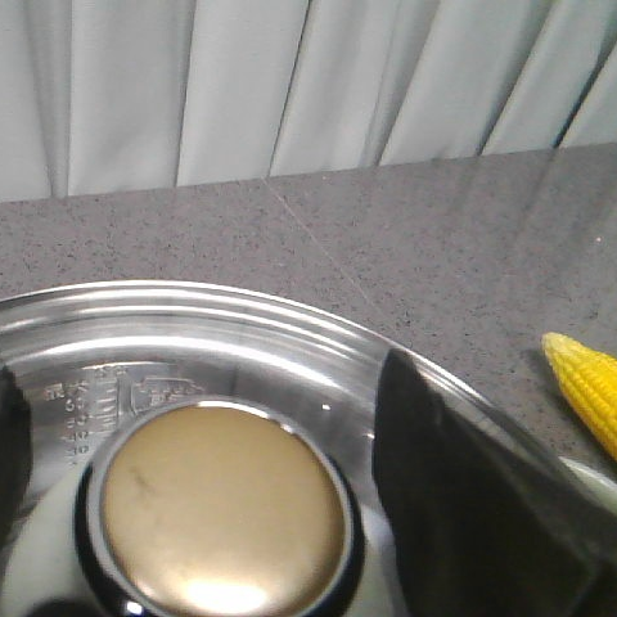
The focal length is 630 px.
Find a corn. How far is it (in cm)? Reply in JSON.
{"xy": [594, 379], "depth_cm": 37.5}
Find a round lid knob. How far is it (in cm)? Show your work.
Pixel: (225, 519)
Edge pixels: (102, 510), (346, 510)
Size in the image = 346 - 102 = 244 px
Physical size ≈ 3.8 cm
Depth = focal length · physical size / size in the image = 630 · 3.8 / 244 = 9.8 cm
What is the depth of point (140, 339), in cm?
21.9
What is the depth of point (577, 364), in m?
0.387
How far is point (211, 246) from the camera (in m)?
0.491
